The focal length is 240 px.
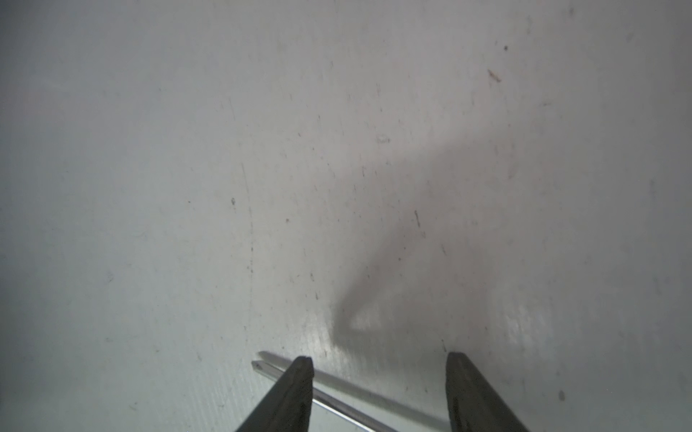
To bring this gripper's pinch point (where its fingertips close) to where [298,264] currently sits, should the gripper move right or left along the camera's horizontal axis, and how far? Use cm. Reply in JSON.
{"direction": "left", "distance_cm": 3.3}

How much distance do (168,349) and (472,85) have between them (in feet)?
0.61

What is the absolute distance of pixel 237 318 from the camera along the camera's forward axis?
0.12m

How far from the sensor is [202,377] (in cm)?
12.8

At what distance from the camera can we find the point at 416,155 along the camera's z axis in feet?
0.30

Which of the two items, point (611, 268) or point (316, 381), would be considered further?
point (316, 381)

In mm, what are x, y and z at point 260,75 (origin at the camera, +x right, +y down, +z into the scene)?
(-43, -59, 101)

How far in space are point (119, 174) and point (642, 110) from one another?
21.9 centimetres

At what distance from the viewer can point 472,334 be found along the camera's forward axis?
93 mm

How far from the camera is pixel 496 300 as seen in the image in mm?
89

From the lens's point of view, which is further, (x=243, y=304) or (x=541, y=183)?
(x=243, y=304)

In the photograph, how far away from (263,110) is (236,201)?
0.04m

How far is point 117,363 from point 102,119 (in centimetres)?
12.9

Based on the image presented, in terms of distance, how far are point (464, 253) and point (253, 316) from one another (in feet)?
0.33

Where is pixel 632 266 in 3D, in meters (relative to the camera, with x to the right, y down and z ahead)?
(0.088, 0.012, 0.078)

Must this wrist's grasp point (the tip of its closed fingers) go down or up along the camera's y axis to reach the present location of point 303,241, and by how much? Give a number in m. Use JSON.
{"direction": "up", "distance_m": 0.045}

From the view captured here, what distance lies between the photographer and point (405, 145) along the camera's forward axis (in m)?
0.09

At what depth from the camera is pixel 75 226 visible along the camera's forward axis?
0.14 meters

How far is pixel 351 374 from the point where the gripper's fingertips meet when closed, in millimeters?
19

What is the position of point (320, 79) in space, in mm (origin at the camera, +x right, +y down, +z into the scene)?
(-17, -54, 96)

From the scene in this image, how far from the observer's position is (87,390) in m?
0.15

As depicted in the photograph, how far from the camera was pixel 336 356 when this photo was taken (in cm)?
10.7

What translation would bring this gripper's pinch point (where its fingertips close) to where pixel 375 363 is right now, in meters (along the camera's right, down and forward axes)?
(0.000, 0.004, 0.009)

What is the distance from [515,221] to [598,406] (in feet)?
0.22

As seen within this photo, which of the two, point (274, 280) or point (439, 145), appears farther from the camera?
point (274, 280)
